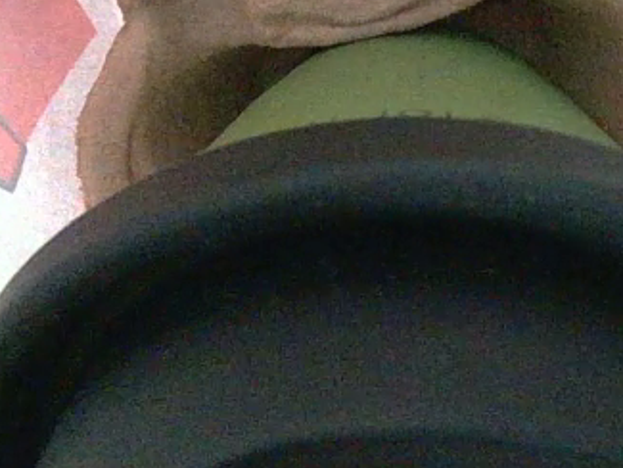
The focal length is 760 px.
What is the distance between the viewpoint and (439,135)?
60 millimetres

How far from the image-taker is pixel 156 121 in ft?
0.425

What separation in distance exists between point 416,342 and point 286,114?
48mm

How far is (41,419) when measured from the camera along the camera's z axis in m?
0.076

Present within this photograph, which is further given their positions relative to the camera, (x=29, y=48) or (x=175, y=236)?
(x=29, y=48)

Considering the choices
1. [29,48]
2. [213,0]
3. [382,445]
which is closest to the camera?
[382,445]

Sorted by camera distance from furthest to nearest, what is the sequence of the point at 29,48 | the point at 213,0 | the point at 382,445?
1. the point at 29,48
2. the point at 213,0
3. the point at 382,445

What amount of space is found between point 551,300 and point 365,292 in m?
0.014

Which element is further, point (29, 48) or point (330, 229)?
point (29, 48)

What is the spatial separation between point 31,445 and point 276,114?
0.152 ft

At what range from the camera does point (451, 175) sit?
5.6 cm

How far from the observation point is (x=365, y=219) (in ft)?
0.196

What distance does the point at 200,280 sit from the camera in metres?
0.065

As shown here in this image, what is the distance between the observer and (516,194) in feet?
0.181

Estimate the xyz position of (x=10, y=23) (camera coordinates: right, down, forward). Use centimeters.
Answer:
(-5.8, -4.1, 15.6)

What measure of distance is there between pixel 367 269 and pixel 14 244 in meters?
0.138

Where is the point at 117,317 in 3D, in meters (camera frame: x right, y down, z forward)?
(-0.017, 0.007, 0.068)

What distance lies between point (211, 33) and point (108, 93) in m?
0.020

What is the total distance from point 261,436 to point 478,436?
0.014m

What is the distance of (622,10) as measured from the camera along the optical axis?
0.113 m

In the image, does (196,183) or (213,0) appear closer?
(196,183)

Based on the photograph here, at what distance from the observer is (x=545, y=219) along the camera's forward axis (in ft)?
0.184

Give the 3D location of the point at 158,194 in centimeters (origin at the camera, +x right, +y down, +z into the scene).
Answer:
(-1.2, -0.3, 6.3)
